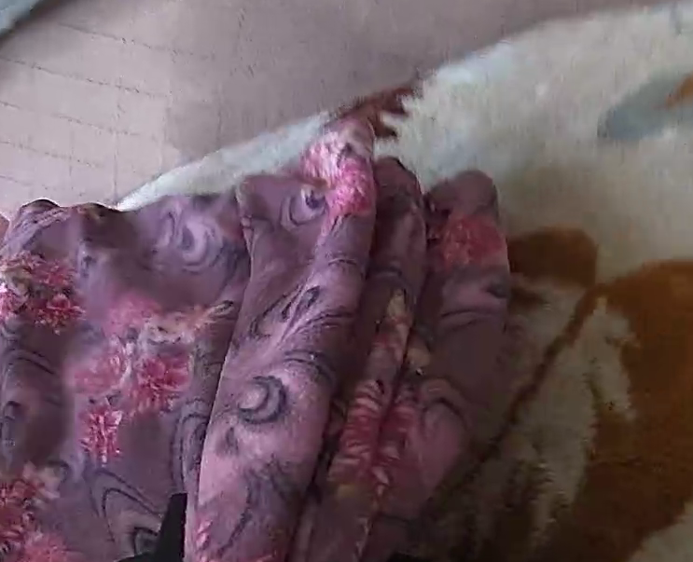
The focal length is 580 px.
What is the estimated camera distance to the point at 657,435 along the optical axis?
0.11 m

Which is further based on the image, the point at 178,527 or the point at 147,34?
the point at 147,34

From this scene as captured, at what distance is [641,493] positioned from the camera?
0.331 ft

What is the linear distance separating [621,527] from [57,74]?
36.4 centimetres

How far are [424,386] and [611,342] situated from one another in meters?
0.05

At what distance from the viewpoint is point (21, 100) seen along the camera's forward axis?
324 mm

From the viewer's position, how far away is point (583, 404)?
12.0cm

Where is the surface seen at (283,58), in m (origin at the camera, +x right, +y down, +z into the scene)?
(-0.032, -0.125, 0.302)

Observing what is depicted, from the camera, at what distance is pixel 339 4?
281 millimetres

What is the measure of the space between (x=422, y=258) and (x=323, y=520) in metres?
0.06

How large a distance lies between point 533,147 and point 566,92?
0.125 feet

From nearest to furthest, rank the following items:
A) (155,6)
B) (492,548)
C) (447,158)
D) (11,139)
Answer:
(492,548), (447,158), (155,6), (11,139)

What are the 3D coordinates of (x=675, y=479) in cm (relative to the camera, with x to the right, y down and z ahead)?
(6.9, 3.7, 9.9)

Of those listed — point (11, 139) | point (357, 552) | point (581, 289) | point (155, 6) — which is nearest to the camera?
point (357, 552)

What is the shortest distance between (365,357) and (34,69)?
1.054ft

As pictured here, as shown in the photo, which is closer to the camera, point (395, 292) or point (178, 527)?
point (178, 527)

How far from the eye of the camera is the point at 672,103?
0.552ft

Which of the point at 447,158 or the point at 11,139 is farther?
the point at 11,139

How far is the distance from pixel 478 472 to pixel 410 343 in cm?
3.4

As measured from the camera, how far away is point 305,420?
9.4 cm

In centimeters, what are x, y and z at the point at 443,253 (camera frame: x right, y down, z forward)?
(2.2, -0.6, 13.1)

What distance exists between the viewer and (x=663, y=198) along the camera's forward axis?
14.3cm

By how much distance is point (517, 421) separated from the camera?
0.406 ft
